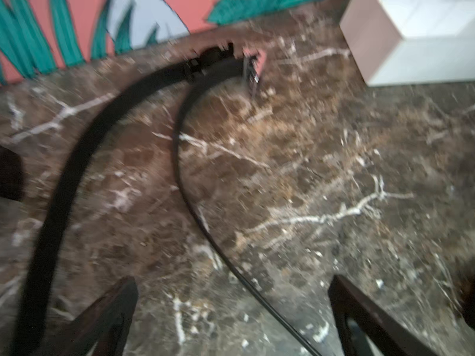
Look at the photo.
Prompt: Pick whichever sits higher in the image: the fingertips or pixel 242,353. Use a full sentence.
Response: The fingertips are higher in the image.

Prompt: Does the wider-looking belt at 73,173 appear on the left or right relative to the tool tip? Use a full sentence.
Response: To reach the wider-looking belt at 73,173, the hand has to go left.

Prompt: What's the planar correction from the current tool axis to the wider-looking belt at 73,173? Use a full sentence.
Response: The alignment correction needed for the wider-looking belt at 73,173 in the gripper's own frame is 19.5 cm to the left and 2.3 cm down.

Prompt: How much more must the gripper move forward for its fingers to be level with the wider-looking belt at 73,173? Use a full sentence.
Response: The forward offset of the wider-looking belt at 73,173 from the gripper's fingertips along the gripper's axis is 15.9 cm.

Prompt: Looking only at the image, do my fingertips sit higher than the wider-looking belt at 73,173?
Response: No.

